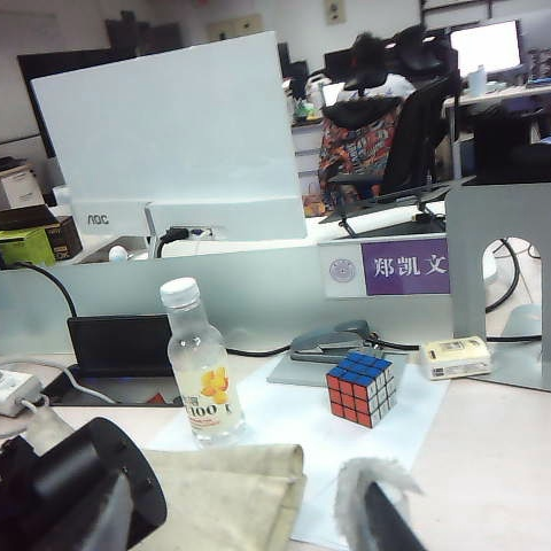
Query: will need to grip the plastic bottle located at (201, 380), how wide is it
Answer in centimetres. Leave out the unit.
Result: 6.2
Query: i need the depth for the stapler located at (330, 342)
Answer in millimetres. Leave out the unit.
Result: 736
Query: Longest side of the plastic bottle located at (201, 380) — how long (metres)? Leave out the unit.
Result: 0.195
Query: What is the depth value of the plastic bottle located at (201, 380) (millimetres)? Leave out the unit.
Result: 581
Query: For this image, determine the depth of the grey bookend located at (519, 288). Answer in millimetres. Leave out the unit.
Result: 865
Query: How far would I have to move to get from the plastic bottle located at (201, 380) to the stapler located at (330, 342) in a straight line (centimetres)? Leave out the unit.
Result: 22.0
